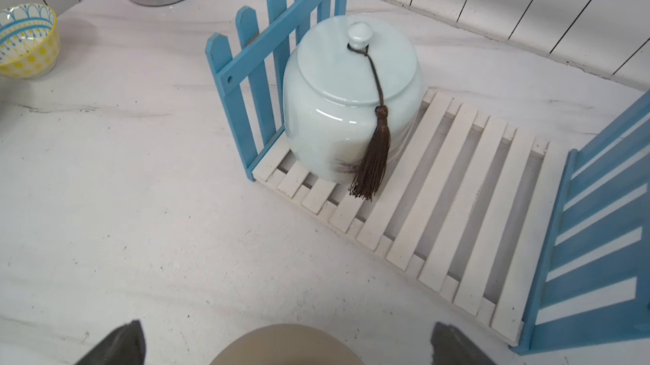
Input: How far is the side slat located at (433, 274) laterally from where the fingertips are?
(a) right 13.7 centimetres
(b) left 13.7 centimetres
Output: a
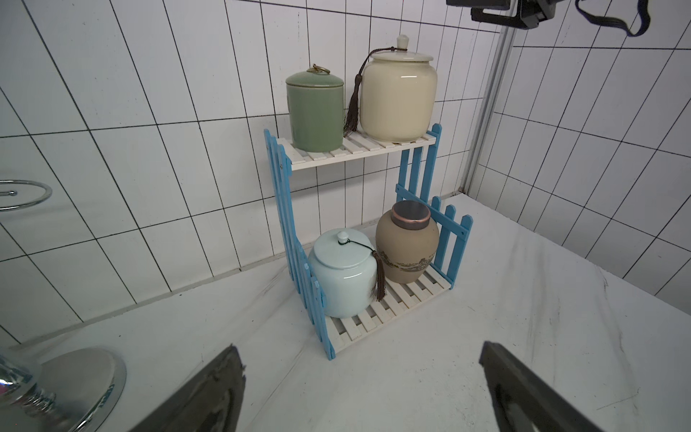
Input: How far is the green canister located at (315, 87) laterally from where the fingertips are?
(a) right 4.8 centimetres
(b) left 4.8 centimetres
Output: b
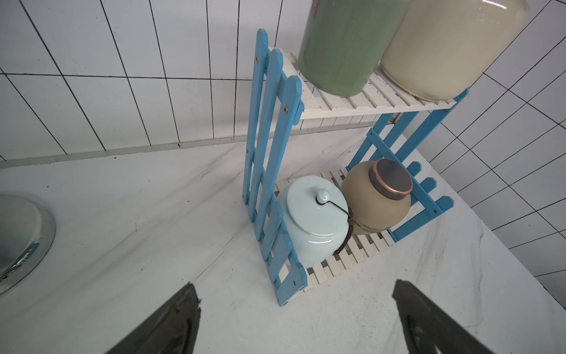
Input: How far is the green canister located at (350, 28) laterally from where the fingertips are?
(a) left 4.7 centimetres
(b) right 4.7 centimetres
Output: b
